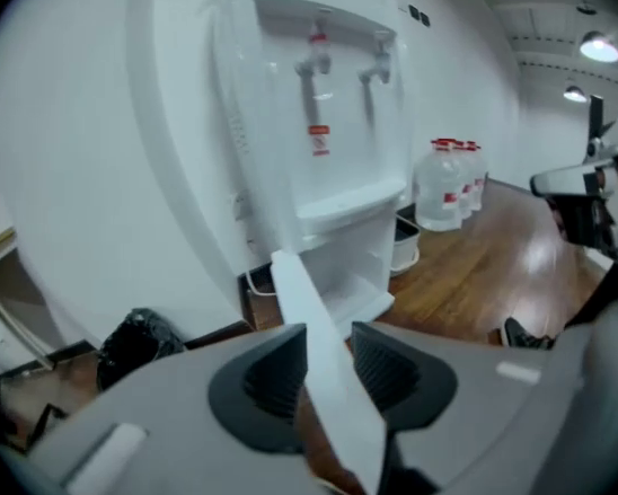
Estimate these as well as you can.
Is the dispenser at (324, 89) at less than 30cm from the camera?
[1] Yes
[2] No
Answer:
[1]
What's the depth to the bottles at (448, 186)?
[1] 151.7cm
[2] 70.1cm
[3] 32.4cm
[4] 15.0cm
Answer:
[2]
100cm: is the spot at pixel (434, 307) farther than that from the camera?
[1] No
[2] Yes
Answer:
[1]
The spot at pixel (432, 254) and the spot at pixel (349, 291): which of them is farther from the lens?
[1] the spot at pixel (432, 254)
[2] the spot at pixel (349, 291)
Answer:
[1]
closer one? the spot at pixel (209, 315) / the spot at pixel (443, 209)
[1] the spot at pixel (443, 209)
[2] the spot at pixel (209, 315)
Answer:
[2]
I'm trying to figure out if the spot at pixel (470, 263) or the spot at pixel (424, 315) is closer to the camera. Which?
[1] the spot at pixel (470, 263)
[2] the spot at pixel (424, 315)
Answer:
[2]
